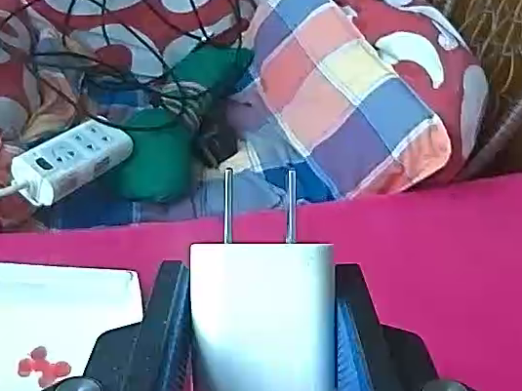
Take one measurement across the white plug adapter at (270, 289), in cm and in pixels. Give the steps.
True size ≈ 2.4 cm
Endpoints: (190, 293), (334, 287)
Size in pixels = sqrt((334 - 190)^2 + (293 - 287)^2) = 144 px
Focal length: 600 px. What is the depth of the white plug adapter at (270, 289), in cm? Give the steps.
Depth = focal length * true size / size in pixels = 600 * 2.4 / 144 = 10.0 cm
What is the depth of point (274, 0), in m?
0.806
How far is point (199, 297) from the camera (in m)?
0.099
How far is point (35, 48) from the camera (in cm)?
73.2
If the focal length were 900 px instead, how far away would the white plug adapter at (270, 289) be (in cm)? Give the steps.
Depth = focal length * true size / size in pixels = 900 * 2.4 / 144 = 15.0 cm
